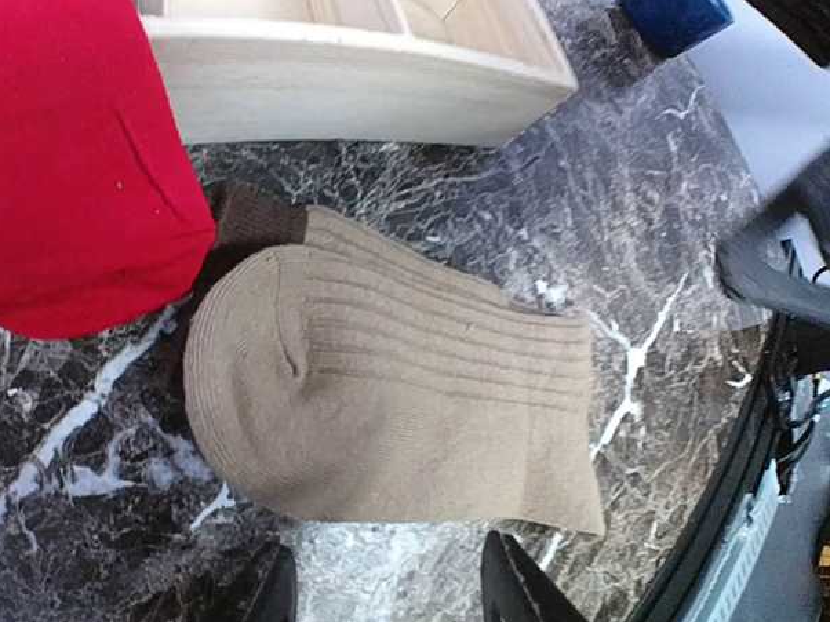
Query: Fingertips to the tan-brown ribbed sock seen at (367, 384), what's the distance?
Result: 5.7 centimetres
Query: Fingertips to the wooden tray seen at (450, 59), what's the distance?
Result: 13.5 centimetres
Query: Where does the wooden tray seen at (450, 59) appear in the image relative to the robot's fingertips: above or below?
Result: above
